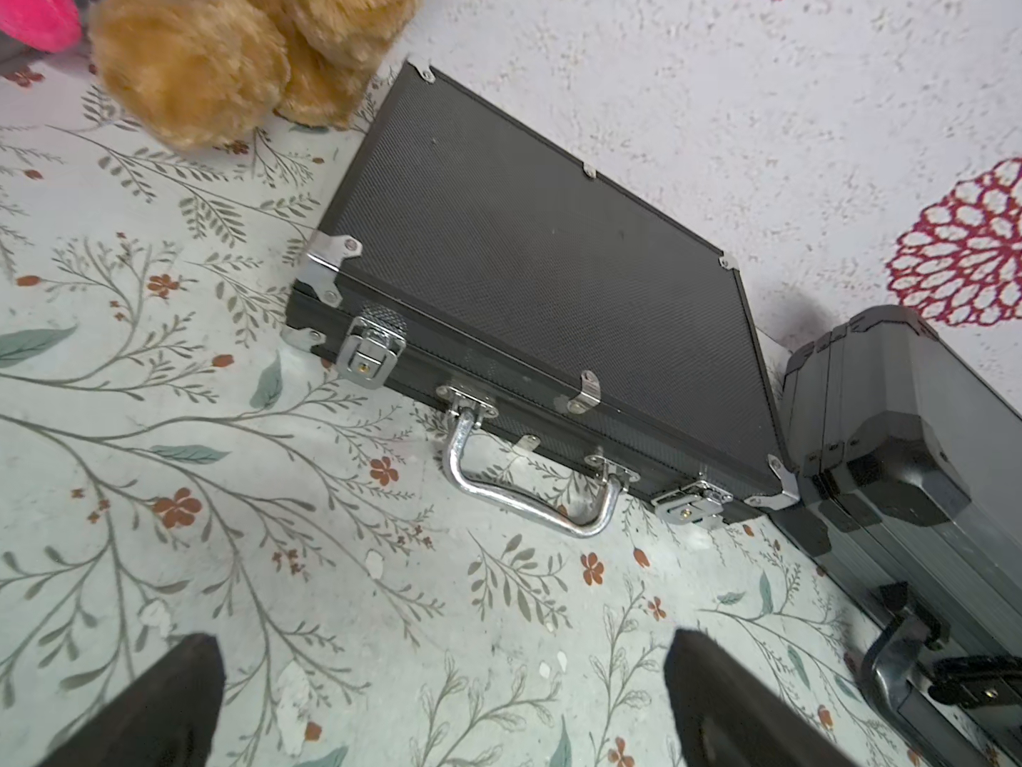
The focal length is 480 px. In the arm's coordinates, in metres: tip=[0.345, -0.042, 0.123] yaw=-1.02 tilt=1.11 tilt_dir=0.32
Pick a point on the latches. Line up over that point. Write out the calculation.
Latches: at (370, 345)
Going straight down, the gripper lands at: (329, 689)
Offset right in the picture ≈ -0.008 m (as if seen from straight overhead; perspective puts the point's pixel right of the landing spot)
Offset up in the picture ≈ 0.126 m
Picture right, in the arm's axes = (cos(yaw), sin(yaw)) = (cos(-1.02), sin(-1.02)) = (0.523, -0.852)
Picture up, in the arm's axes = (-sin(yaw), cos(yaw)) = (0.852, 0.523)
Move = offset right · picture right + offset up · picture up = -0.008 · (0.523, -0.852) + 0.126 · (0.852, 0.523) = (0.103, 0.073) m
Target = tip + move = (0.345, -0.042) + (0.103, 0.073) = (0.448, 0.031) m
Distance to move = √(0.103² + 0.073²) = 0.126 m
Already lined up (within 0.02 m)? 0.126 ≥ 0.02, so no
